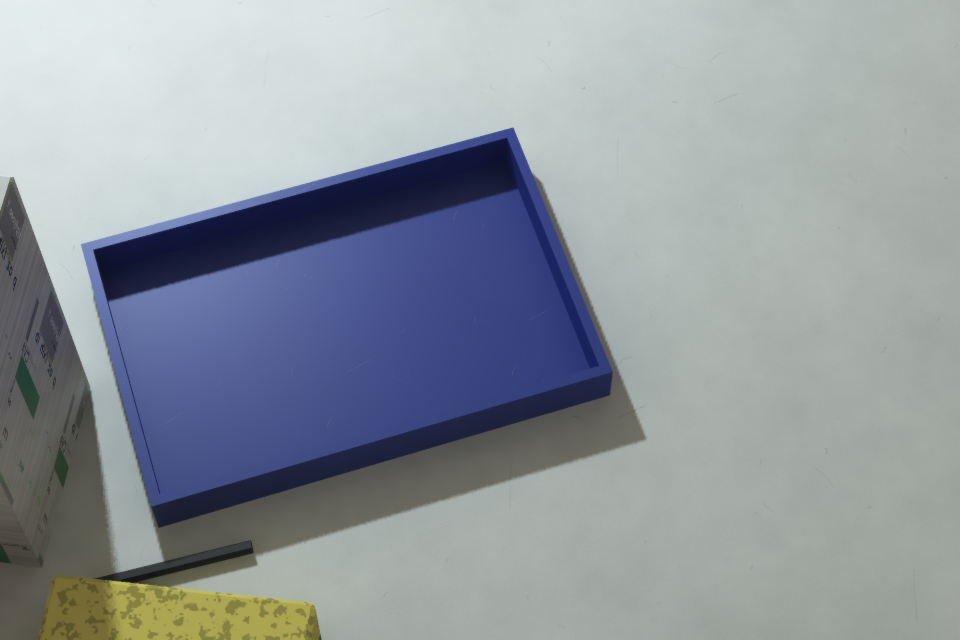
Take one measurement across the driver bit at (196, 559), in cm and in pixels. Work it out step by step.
True size ~ 6.0 cm
Endpoints: (112, 580), (252, 546)
Size in the image = sqrt((252 - 112)**2 + (580 - 546)**2) = 144 px
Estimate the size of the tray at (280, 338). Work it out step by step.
True size ~ 20.4 cm
Endpoints: (119, 386), (565, 255)
Size in the image = sqrt((565 - 119)**2 + (386 - 255)**2) = 465 px
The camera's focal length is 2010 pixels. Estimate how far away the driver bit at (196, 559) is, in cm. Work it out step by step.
Distance from the camera = focal length * true size / size in the image = 2010 * 6.0 / 144 = 83.8 cm
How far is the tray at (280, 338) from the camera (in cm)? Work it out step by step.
Distance from the camera = focal length * true size / size in the image = 2010 * 20.4 / 465 = 88.2 cm
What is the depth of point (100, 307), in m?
0.886
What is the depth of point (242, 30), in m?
0.989
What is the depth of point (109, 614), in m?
0.801
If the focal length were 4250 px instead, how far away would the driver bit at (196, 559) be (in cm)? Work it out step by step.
Distance from the camera = focal length * true size / size in the image = 4250 * 6.0 / 144 = 177.1 cm
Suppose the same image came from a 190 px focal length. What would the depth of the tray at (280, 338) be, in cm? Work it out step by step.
Distance from the camera = focal length * true size / size in the image = 190 * 20.4 / 465 = 8.3 cm
